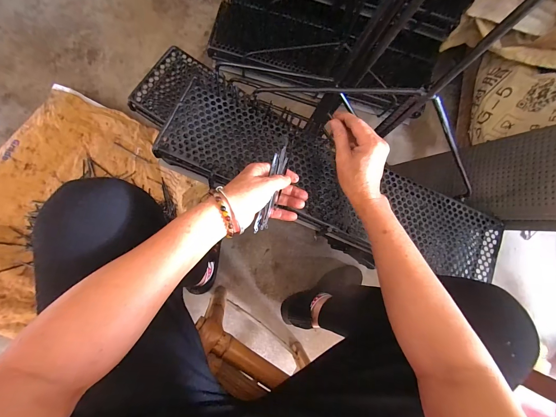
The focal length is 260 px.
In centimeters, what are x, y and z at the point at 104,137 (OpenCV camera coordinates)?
(-46.8, -19.1, 71.6)

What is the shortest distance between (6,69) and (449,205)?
1112 mm

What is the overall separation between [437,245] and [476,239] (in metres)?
0.086

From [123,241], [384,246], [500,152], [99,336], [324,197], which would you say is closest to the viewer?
[99,336]

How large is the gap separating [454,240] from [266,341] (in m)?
0.538

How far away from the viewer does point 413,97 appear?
32.4 centimetres

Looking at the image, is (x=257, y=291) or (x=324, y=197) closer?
(x=324, y=197)

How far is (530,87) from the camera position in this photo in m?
0.619

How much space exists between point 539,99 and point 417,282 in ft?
2.071

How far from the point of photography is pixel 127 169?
0.720 meters

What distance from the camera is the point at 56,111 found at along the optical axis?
68.8 cm

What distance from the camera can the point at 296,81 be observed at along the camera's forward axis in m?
0.745

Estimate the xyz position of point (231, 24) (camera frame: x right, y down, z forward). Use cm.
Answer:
(-12.2, -48.1, 69.3)

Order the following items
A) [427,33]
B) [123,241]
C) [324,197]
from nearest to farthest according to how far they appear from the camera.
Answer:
[123,241], [324,197], [427,33]

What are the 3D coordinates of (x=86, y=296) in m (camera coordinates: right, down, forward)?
(-0.169, 0.078, 0.234)

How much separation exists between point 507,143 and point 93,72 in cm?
101.0

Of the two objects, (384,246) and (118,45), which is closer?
(384,246)

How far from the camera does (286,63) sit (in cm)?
71.7

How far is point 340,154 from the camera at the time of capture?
1.199 ft

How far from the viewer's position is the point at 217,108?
1.405 ft

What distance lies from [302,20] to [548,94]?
1.957 feet

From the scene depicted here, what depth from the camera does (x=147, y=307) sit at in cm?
25.5

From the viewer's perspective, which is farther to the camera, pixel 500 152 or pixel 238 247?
pixel 238 247
